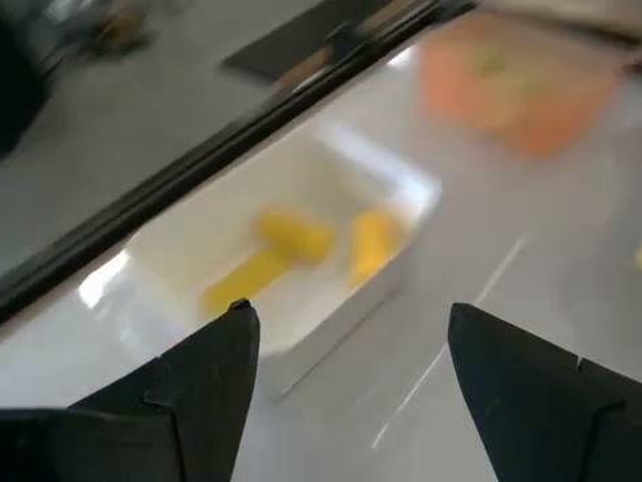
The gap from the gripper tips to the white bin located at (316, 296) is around 25 centimetres.
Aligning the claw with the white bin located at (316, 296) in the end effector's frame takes 1 centimetre to the left and 11 centimetres down.
